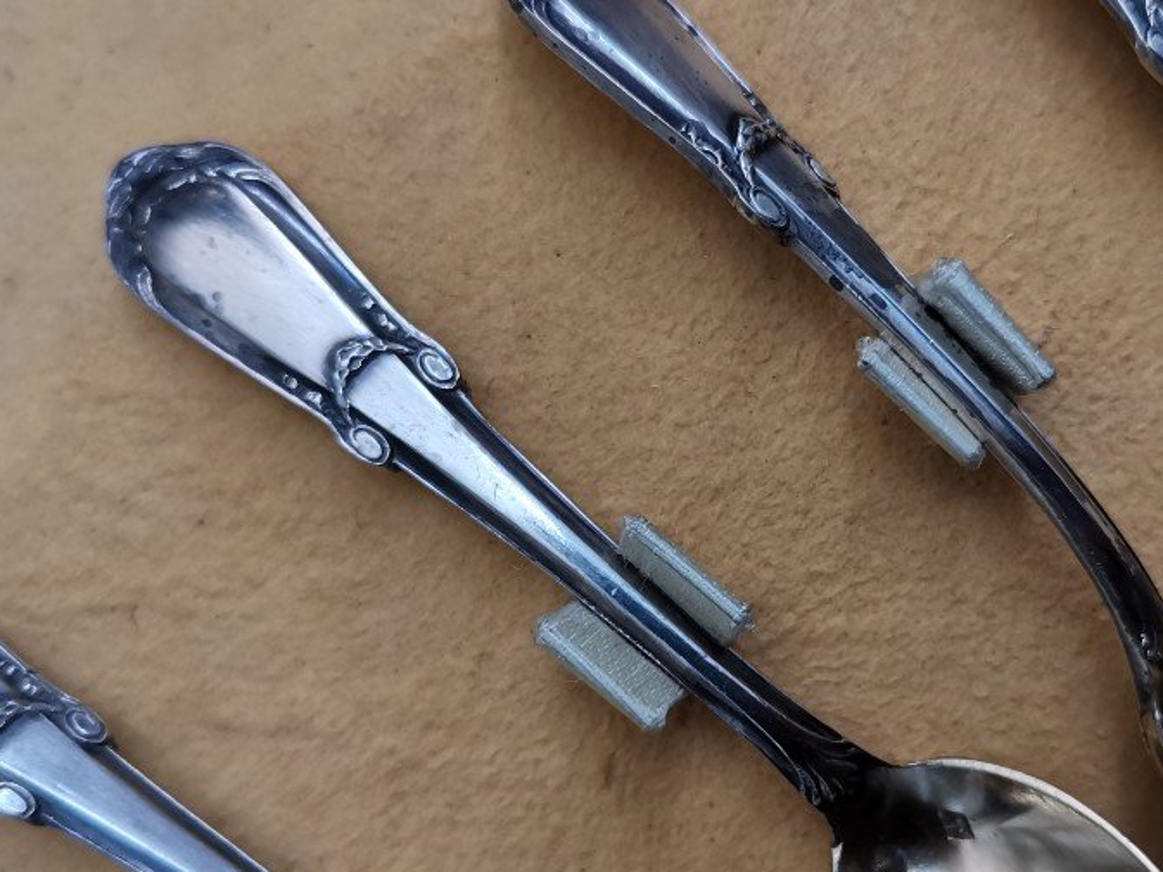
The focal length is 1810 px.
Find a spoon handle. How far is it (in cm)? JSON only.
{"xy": [44, 760], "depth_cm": 15.5}
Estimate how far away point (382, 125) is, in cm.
16.3
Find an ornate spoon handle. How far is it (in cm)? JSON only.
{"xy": [413, 411], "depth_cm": 15.5}
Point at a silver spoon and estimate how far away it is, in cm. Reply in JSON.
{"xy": [913, 840], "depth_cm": 16.0}
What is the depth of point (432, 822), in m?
0.16
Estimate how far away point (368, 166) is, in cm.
16.3
